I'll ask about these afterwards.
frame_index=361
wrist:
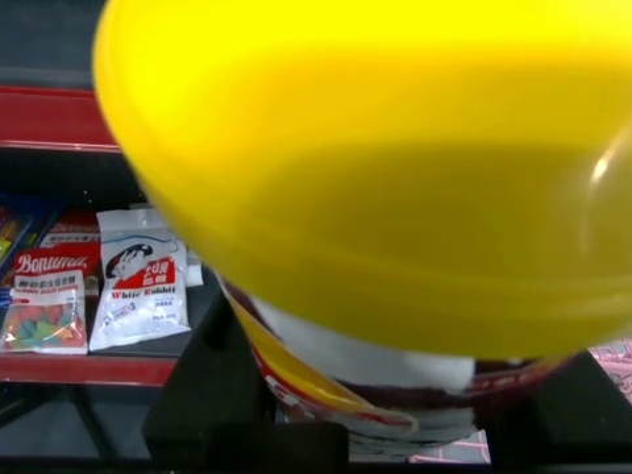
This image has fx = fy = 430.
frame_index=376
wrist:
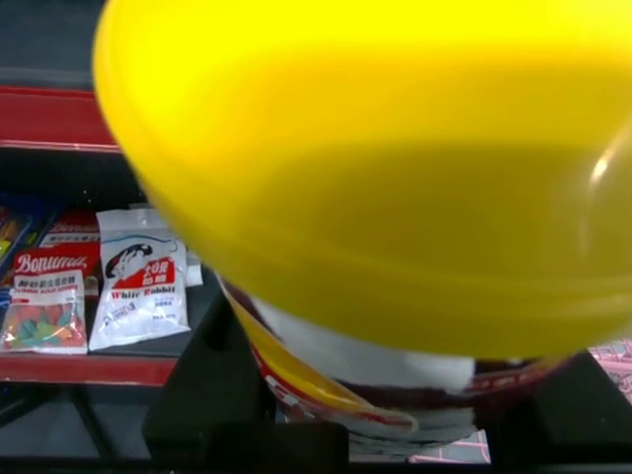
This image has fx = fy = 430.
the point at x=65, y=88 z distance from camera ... 29.2 centimeters
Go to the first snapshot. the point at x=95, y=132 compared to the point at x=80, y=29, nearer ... the point at x=95, y=132
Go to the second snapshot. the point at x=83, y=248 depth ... 67.7 centimeters
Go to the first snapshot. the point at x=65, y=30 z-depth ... 35.2 centimeters
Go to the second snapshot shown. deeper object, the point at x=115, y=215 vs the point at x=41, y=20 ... the point at x=115, y=215
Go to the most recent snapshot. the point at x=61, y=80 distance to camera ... 29.4 centimeters
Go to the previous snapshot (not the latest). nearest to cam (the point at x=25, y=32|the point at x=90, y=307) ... the point at x=25, y=32
